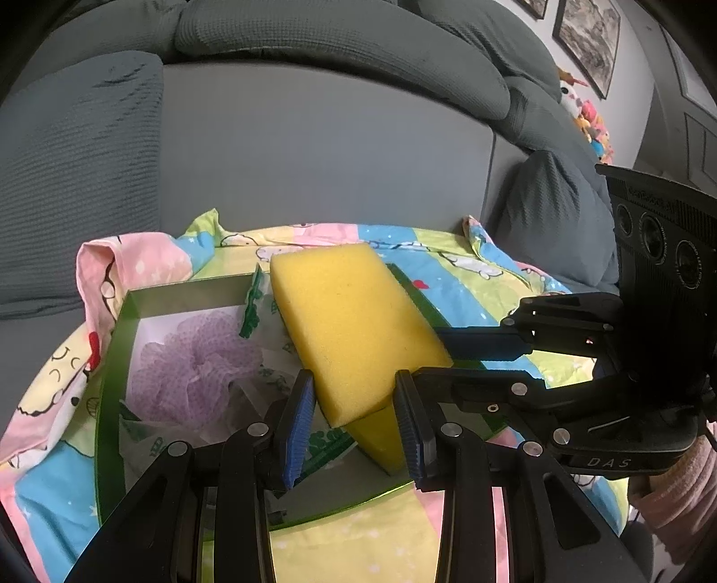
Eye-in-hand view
> Say the depth of the spot at column 438, row 230. [centimetres]
about 61.0 cm
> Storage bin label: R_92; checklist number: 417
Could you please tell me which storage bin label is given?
R_92
> Along the viewing direction, how far away is the large yellow sponge at column 353, row 327, in centimetres?
about 12.6 cm
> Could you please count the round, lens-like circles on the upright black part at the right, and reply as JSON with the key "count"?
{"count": 3}
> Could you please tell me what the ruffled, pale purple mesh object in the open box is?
It is a mesh bath puff.
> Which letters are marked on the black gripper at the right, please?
The letters DAS
> Quick one: the grey sofa at column 313, row 148 or the spot at column 200, row 320, which is farther out from the camera?
the grey sofa at column 313, row 148
